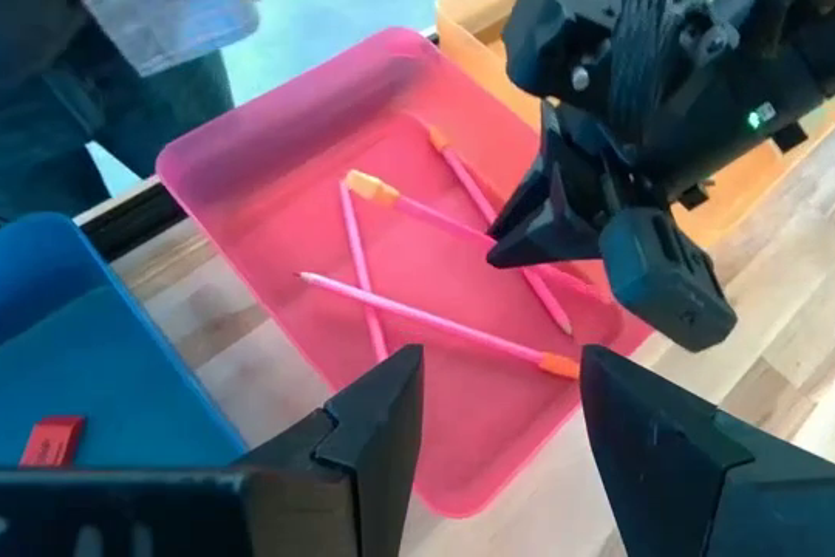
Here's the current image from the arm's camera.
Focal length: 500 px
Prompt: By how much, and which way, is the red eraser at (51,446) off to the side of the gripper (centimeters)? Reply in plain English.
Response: Around 22.5 cm left.

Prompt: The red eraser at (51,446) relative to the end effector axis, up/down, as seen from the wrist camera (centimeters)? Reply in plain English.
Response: Just 11.2 cm down.

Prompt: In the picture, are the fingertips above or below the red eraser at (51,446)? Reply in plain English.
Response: In the picture, the fingertips are above the red eraser at (51,446).

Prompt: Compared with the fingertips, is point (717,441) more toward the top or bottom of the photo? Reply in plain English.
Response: Point (717,441) is closer to the bottom edge than the fingertips.

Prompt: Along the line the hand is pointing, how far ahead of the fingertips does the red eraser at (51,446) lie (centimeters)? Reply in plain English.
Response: Approximately 11.5 cm.

